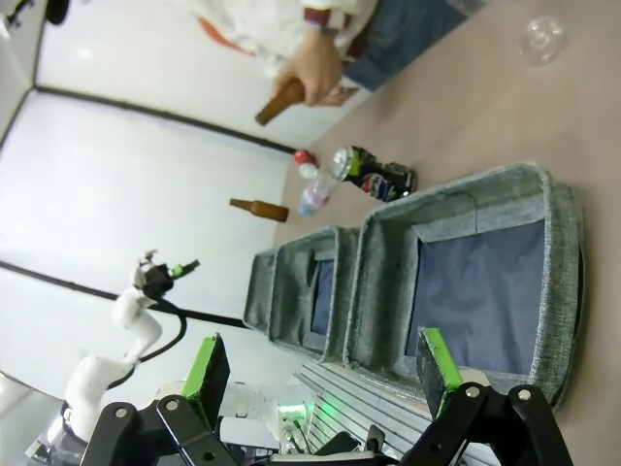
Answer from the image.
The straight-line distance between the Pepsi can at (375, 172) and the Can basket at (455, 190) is 0.18 meters.
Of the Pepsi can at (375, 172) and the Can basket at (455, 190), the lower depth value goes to the Can basket.
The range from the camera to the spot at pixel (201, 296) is 1.50 meters.
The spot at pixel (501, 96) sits 0.39 meters from the camera.
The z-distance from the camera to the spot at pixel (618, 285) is 0.22 meters.
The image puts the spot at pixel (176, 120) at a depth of 1.73 meters.
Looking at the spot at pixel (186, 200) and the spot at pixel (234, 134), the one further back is the spot at pixel (234, 134).
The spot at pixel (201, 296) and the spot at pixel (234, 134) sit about 0.94 meters from each other.
